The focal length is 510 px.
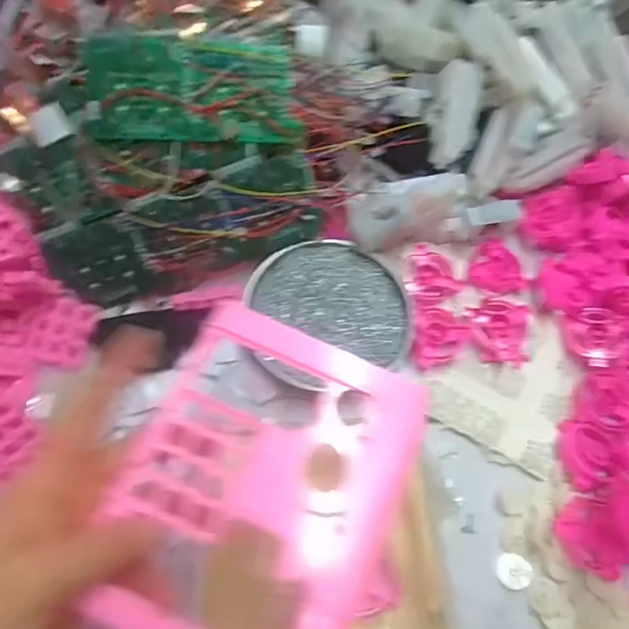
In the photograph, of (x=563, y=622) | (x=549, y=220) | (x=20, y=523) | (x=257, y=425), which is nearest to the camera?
(x=20, y=523)

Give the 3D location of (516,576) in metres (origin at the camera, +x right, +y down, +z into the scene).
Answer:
(0.137, 0.178, 0.347)

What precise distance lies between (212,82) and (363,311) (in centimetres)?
21.1

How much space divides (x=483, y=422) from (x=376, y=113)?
0.268 meters

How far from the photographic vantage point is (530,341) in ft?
1.432

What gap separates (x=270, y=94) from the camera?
382mm

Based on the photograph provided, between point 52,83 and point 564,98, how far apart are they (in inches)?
17.25

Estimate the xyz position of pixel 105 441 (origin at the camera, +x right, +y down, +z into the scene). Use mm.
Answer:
(-103, 62, 251)

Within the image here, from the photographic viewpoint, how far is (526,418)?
1.334 ft

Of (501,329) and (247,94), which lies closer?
(247,94)

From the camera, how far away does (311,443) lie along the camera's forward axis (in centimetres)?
25.4

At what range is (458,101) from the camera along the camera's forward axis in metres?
0.458

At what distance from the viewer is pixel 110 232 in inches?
15.86

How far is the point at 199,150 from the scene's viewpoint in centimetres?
38.6

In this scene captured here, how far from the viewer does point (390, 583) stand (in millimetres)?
341

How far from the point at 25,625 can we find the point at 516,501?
0.322 metres

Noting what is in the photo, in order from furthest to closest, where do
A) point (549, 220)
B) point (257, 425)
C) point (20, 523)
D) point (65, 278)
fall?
1. point (549, 220)
2. point (65, 278)
3. point (257, 425)
4. point (20, 523)

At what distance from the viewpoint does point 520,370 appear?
0.428m

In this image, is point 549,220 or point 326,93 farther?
point 549,220

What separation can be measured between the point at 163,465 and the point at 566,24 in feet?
1.737

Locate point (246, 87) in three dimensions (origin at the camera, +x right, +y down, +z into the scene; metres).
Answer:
(-0.050, -0.167, 0.376)

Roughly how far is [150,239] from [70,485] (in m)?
0.222

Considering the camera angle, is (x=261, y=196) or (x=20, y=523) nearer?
(x=20, y=523)
